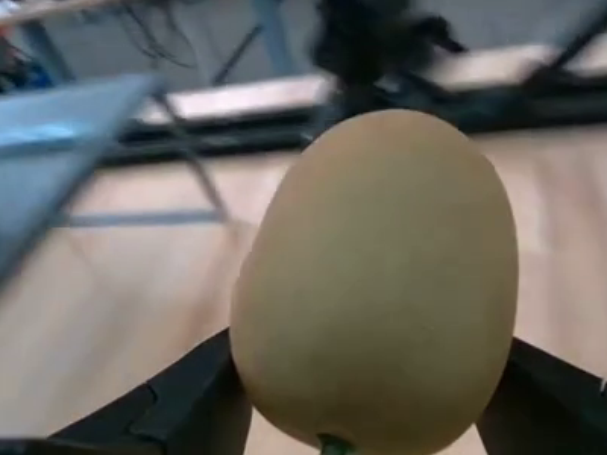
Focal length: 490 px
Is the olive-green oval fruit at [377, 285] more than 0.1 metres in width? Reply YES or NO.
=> NO.
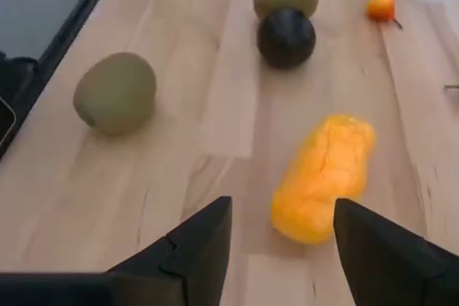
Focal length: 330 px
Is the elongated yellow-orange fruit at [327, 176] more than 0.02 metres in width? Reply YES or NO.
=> YES.
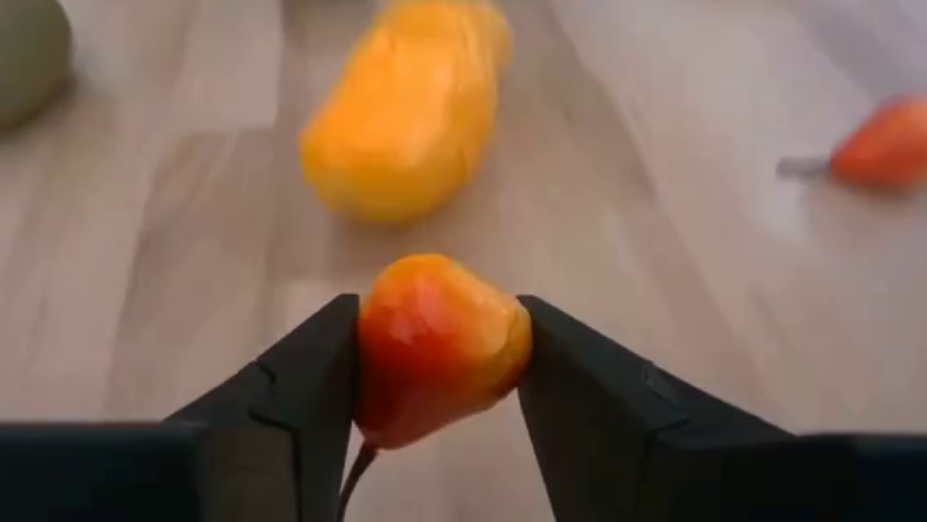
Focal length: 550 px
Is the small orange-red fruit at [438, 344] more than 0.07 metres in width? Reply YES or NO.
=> NO.
